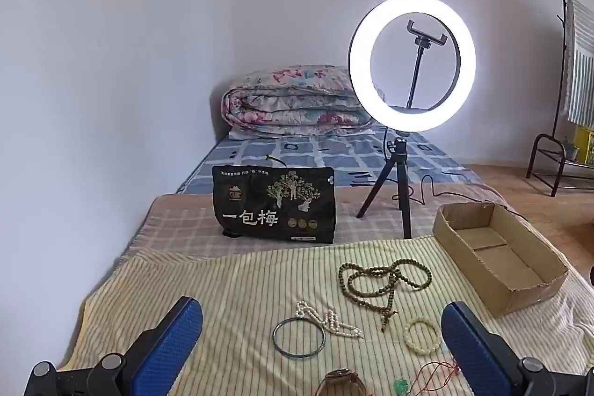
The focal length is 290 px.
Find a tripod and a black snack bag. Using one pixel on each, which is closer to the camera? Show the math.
Tripod: pixel (423, 40), depth ≈ 39.7 cm
Black snack bag: pixel (283, 203), depth ≈ 53.3 cm
Compare the depths: 39.7 < 53.3
Closer: tripod
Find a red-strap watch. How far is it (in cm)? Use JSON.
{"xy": [340, 377], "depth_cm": 29.5}
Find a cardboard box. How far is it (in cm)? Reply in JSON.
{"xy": [514, 271], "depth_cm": 44.7}
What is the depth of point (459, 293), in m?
0.42
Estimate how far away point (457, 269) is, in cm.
47.3
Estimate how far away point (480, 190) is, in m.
0.77
